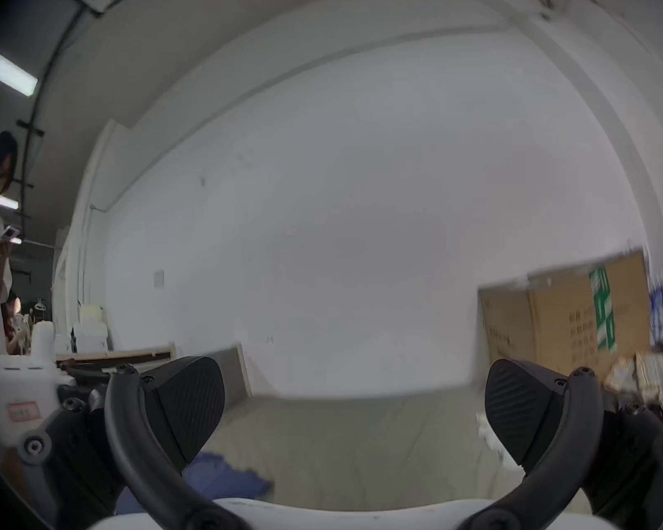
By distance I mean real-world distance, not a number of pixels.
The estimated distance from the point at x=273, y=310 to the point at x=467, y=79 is 2.09 meters.
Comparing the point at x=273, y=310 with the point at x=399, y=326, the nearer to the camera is the point at x=399, y=326.
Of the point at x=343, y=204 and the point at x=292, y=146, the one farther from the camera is the point at x=292, y=146.
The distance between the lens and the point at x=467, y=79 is 1.11 meters.
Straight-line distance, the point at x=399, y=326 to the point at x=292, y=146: 1.43 meters.
